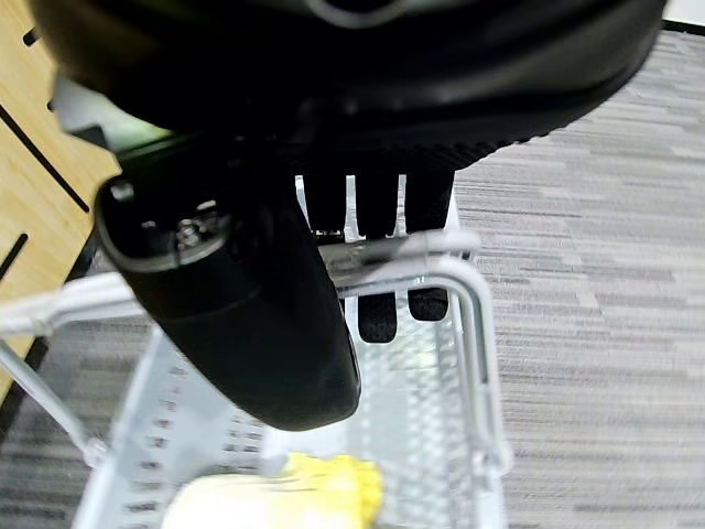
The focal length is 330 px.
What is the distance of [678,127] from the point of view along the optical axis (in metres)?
1.10

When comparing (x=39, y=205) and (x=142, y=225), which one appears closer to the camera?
(x=142, y=225)

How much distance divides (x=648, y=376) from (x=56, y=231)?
3.667 feet

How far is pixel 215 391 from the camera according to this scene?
1.024 feet

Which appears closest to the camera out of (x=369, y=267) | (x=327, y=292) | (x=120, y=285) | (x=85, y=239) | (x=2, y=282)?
(x=327, y=292)

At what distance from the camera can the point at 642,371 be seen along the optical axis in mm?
632

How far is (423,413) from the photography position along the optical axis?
408 millimetres

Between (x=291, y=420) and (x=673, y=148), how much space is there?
147.0 centimetres

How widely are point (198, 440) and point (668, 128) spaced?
1573 millimetres

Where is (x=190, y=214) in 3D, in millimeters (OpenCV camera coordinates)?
(-28, -10, 57)

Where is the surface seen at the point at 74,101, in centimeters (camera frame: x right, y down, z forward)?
(-4.2, -2.7, 5.0)

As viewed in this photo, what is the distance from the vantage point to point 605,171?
3.154 feet

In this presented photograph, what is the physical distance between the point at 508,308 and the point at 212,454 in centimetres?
61.8

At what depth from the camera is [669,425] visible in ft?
1.89

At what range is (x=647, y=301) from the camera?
721mm

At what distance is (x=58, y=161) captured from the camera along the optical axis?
1.906ft

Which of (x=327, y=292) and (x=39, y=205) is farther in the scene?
(x=39, y=205)
